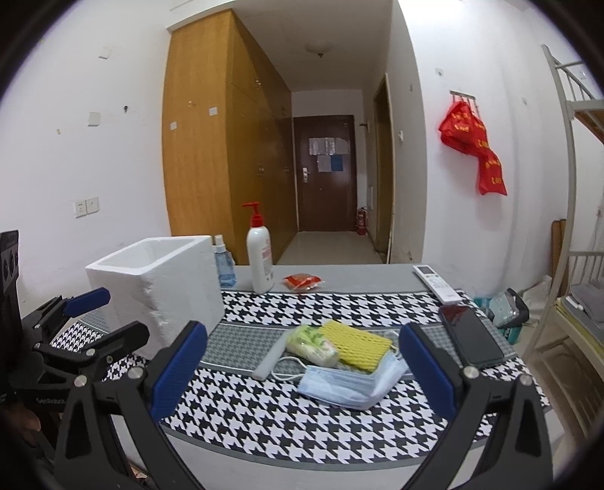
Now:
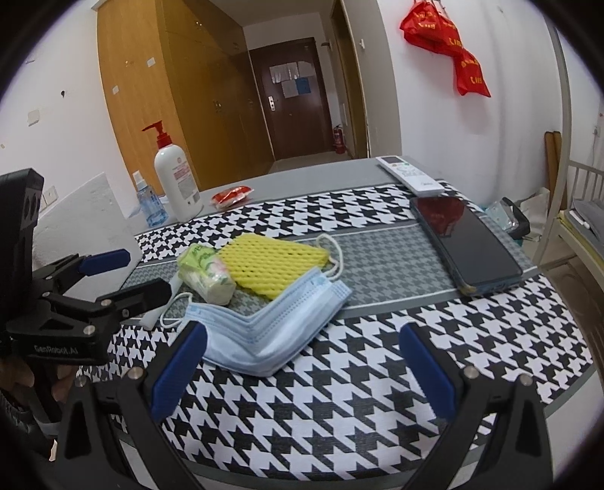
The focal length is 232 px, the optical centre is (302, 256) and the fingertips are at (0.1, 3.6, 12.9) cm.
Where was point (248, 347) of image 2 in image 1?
[366, 392]
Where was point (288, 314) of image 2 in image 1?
[381, 376]
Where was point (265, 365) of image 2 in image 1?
[371, 402]
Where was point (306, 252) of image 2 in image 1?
[378, 340]
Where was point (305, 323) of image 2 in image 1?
[389, 381]
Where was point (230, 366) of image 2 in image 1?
[345, 404]
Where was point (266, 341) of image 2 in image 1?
[373, 389]
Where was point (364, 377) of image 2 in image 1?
[417, 409]
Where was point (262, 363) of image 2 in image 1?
[370, 401]
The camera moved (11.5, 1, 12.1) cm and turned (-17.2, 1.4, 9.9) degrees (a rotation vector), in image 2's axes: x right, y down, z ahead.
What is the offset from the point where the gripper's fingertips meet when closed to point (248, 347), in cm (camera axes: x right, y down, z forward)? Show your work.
Match in image 1: (366, 392)
Lens distortion: too large to triangulate
Estimated depth ~ 12.9 cm
Right of the camera ~ -3.2 cm
Down from the camera ~ 5.5 cm
From the fingertips = (right, down, depth) - fingertips = (-3.2, 5.5, 12.9) - (0.1, 3.6, 12.9) = (-3.3, 1.9, 0.0) cm
Between the fingers? maybe
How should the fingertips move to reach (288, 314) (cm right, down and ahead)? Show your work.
Match in image 1: (381, 376)
Lens distortion: too large to triangulate
Estimated depth ~ 14.9 cm
Right of the camera = (x - centre x) * depth / focal length = (288 - 302) * 14.9 / 232 = -0.9 cm
Down from the camera = (y - centre y) * depth / focal length = (314 - 256) * 14.9 / 232 = 3.7 cm
From the fingertips = (right, down, depth) - fingertips = (-0.9, 3.7, 14.9) - (0.1, 3.6, 12.9) = (-1.0, 0.1, 2.0) cm
Between the fingers? no
